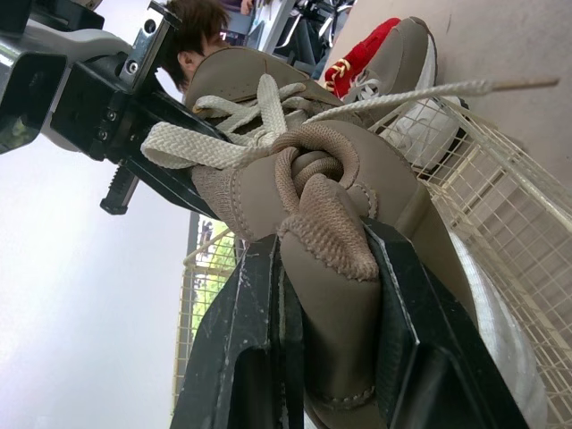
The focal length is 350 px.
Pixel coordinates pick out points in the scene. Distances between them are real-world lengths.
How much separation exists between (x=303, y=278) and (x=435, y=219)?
0.181ft

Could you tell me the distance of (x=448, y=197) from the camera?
1.029ft

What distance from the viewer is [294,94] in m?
0.171

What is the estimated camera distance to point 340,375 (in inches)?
2.75

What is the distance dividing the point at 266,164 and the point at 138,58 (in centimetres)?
9.3

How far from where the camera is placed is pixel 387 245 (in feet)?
0.233

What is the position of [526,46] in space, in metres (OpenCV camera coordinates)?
(0.193, -0.134, 0.281)

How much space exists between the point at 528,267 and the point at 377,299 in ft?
0.746

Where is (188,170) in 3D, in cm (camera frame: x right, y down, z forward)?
(-4.2, -1.8, 14.8)

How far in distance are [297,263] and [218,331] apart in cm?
1.9

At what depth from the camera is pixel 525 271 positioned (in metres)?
0.238

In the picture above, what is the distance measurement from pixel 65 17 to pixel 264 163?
0.481 ft

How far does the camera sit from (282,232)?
2.92 inches

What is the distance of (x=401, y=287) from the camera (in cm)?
6.2

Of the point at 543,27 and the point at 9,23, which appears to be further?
the point at 543,27

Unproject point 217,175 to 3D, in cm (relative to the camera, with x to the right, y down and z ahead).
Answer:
(-2.5, -1.3, 12.3)

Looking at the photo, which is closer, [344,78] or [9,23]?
[9,23]

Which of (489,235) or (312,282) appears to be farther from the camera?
(489,235)

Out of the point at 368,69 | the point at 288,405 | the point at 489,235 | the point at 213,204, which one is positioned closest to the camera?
the point at 288,405

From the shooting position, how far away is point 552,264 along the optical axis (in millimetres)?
225

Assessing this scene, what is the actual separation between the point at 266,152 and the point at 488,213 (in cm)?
23.1

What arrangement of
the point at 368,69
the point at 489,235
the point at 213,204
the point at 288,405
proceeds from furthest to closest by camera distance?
the point at 368,69
the point at 489,235
the point at 213,204
the point at 288,405

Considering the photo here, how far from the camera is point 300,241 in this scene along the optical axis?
0.070 meters
